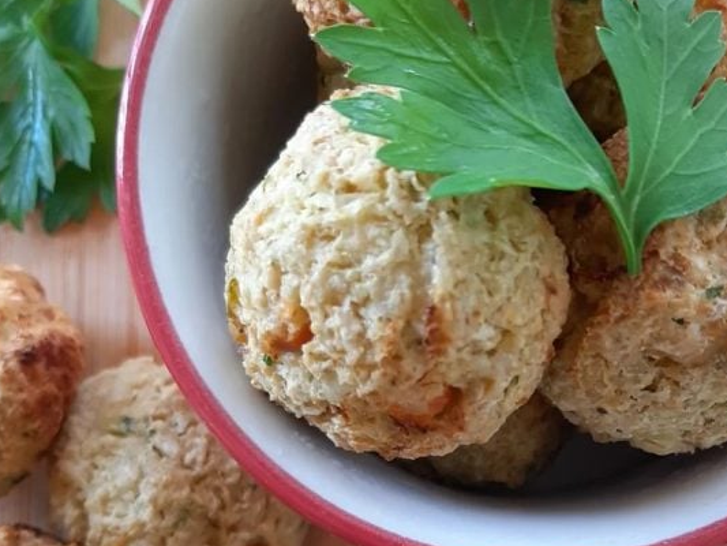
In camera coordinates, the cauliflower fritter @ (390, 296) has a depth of 0.250 m.
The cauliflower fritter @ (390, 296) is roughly 0.045 m across.
